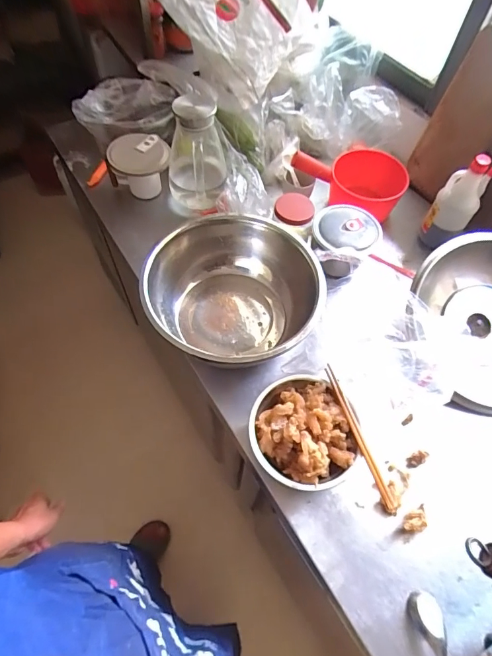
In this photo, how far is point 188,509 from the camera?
1.505 metres

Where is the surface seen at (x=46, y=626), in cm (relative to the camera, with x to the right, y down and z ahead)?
(-16.8, 25.2, 33.5)

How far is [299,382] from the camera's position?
69.9 centimetres

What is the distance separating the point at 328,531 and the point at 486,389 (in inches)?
15.54

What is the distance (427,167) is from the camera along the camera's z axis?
990 mm

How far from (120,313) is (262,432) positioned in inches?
41.95

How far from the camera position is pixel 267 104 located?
98.4 centimetres

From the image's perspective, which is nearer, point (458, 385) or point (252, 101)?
point (458, 385)

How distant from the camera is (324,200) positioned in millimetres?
988

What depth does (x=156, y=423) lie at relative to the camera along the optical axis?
151.6 centimetres

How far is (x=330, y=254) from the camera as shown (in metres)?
0.797

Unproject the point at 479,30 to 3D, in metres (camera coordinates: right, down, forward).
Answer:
(0.475, -0.606, 0.809)

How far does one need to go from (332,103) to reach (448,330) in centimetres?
63.8

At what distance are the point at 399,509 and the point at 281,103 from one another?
95.5 cm

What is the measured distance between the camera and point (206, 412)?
1.464 metres

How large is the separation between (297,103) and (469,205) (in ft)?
1.687

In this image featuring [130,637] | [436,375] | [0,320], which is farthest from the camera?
[0,320]

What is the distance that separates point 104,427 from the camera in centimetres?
152.5

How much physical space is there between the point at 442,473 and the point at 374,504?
135mm

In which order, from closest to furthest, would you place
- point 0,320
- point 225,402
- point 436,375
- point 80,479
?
point 436,375 < point 225,402 < point 80,479 < point 0,320

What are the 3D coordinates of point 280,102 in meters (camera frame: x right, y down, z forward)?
(0.088, -0.571, 1.004)

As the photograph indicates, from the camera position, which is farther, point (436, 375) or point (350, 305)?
point (350, 305)

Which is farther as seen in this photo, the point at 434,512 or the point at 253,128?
the point at 253,128
